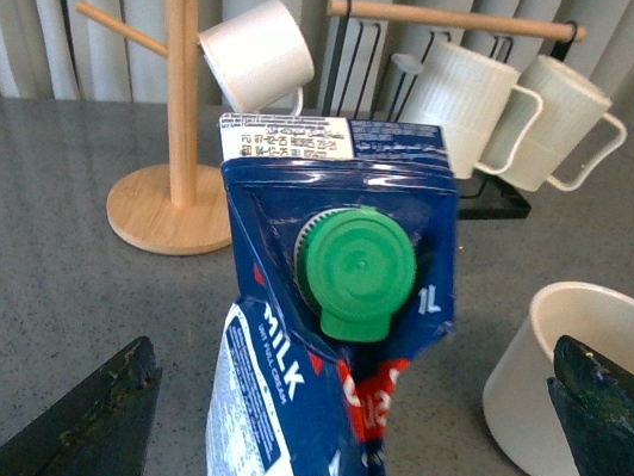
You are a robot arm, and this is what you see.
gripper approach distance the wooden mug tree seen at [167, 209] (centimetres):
28.7
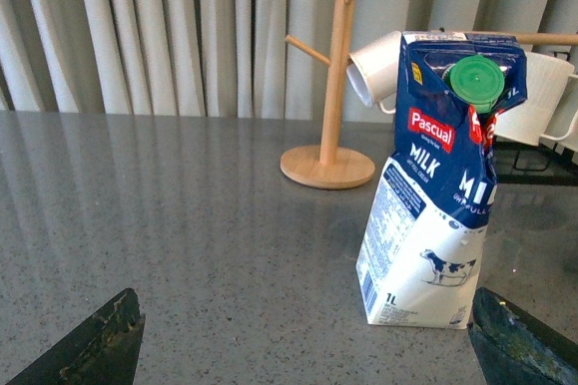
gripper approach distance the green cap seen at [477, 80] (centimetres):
14.8
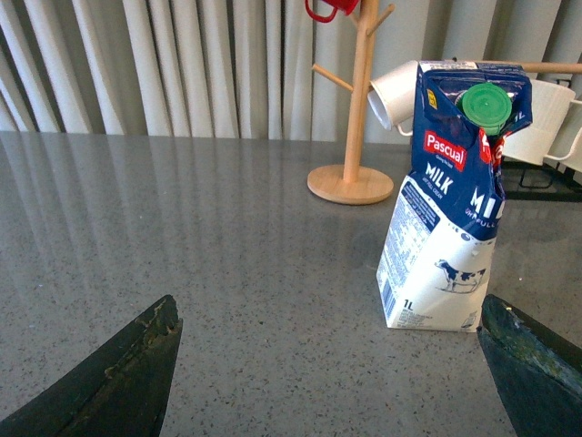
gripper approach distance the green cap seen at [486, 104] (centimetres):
14.9
